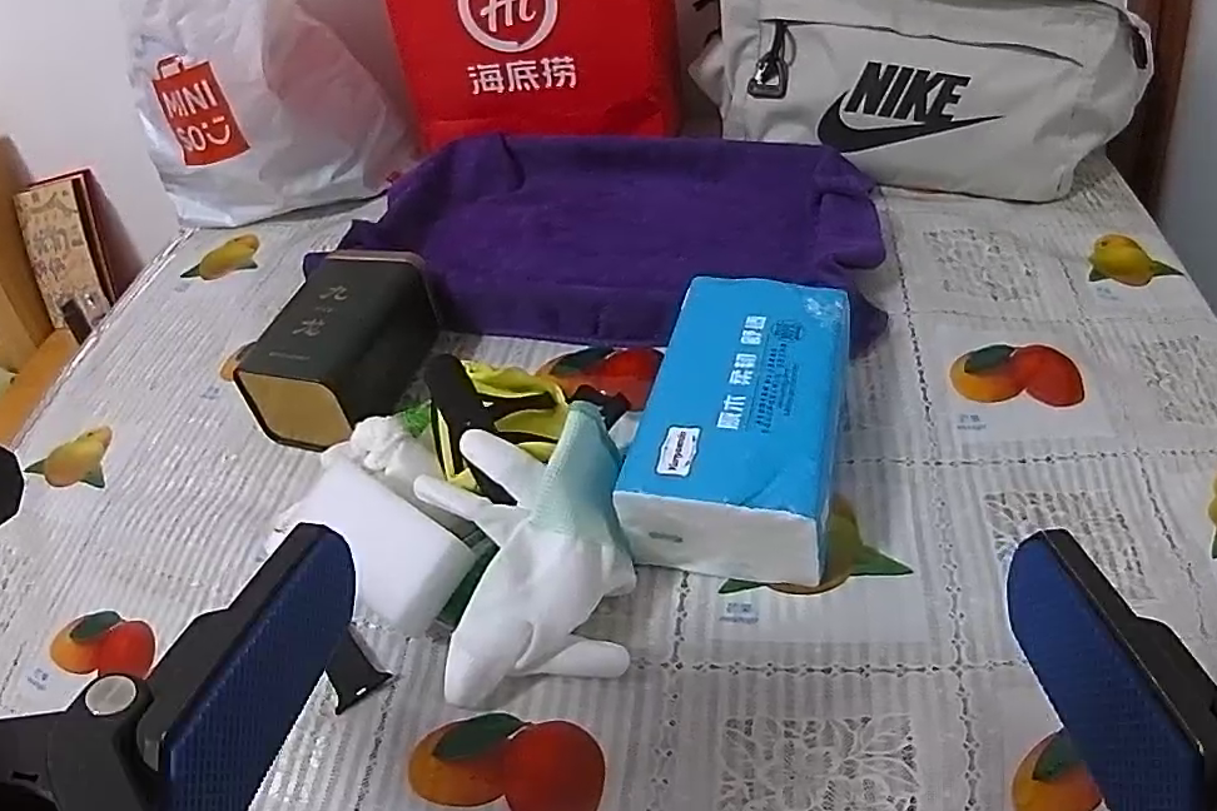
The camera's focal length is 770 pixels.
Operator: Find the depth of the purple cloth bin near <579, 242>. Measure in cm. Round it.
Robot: Approximately 57 cm
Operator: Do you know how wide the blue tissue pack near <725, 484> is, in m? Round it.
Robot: Approximately 0.09 m
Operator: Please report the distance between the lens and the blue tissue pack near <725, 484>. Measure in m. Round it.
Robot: Approximately 0.32 m
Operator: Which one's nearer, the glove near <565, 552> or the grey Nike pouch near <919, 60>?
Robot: The glove
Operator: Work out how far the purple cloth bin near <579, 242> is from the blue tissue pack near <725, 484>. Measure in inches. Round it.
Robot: Approximately 12 in
